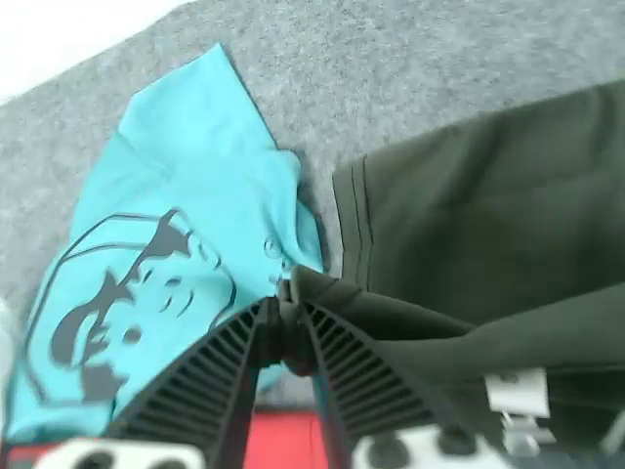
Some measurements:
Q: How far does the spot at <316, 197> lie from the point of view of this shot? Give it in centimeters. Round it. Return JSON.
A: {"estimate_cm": 26}
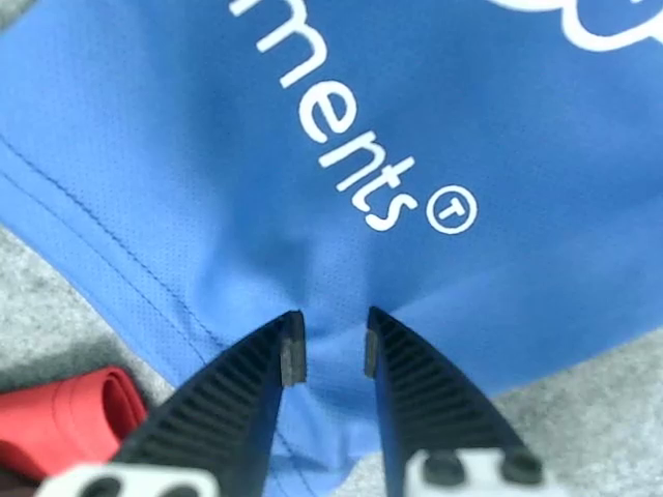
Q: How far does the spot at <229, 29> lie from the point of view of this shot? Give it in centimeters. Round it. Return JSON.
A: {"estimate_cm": 11}
